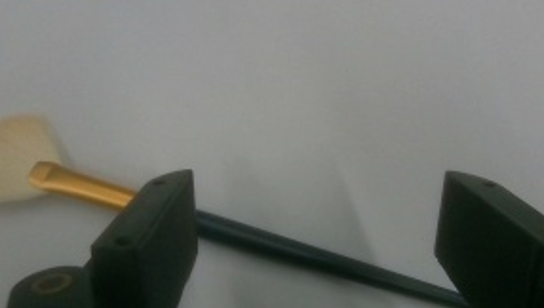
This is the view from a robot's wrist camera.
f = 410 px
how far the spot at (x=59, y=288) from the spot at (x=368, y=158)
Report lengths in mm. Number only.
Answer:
104
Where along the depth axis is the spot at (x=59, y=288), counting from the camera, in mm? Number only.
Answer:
61
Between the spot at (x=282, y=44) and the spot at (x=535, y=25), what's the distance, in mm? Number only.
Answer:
108
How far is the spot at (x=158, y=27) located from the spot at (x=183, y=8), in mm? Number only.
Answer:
11
